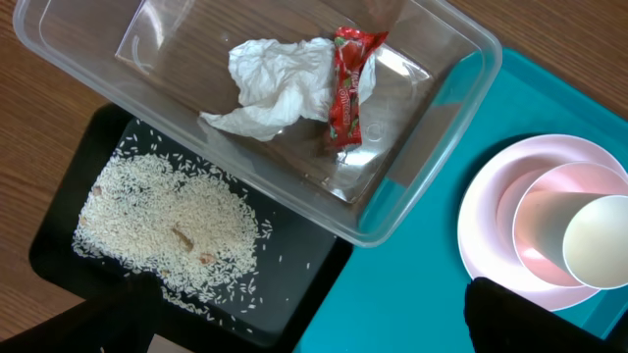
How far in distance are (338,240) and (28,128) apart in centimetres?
34.0

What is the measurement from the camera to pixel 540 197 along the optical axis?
0.291 meters

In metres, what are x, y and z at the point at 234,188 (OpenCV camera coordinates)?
(-0.085, 0.012, 0.332)

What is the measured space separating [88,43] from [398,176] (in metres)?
0.298

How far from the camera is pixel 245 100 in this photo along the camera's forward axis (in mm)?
302

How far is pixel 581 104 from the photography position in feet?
1.063

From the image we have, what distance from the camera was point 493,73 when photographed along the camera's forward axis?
22.9 centimetres

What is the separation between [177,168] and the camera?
1.075 feet

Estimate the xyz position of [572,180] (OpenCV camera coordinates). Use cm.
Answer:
(26.5, 0.3, 32.5)

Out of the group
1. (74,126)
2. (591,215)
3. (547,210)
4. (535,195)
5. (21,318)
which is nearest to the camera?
(591,215)

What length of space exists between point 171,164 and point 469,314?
308mm

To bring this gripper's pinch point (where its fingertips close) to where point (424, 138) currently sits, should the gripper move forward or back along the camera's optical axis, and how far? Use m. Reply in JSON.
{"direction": "forward", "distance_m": 0.186}

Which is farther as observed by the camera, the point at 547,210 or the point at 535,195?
the point at 535,195

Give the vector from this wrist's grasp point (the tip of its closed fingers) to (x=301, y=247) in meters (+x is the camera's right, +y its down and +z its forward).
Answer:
(-0.014, 0.042, 0.248)

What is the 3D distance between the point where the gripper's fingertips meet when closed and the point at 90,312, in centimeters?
5.5

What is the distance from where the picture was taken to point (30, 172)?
0.329m

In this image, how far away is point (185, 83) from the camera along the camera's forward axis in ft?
1.043

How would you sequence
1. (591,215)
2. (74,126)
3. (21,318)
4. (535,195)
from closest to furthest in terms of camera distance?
(591,215) → (535,195) → (74,126) → (21,318)

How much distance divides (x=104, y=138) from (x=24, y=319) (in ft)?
0.751

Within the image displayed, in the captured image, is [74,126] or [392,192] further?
[74,126]

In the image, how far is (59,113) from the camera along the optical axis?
32.2 centimetres

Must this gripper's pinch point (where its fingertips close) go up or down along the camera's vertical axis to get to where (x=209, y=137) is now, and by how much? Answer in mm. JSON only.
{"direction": "up", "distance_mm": 69}

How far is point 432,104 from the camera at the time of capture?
31.7 cm

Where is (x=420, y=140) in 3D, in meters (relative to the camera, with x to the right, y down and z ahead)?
(0.094, -0.033, 0.286)

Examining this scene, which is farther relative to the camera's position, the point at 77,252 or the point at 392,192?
the point at 77,252

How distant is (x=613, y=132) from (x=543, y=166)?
3.36 inches

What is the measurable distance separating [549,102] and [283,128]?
0.915 feet
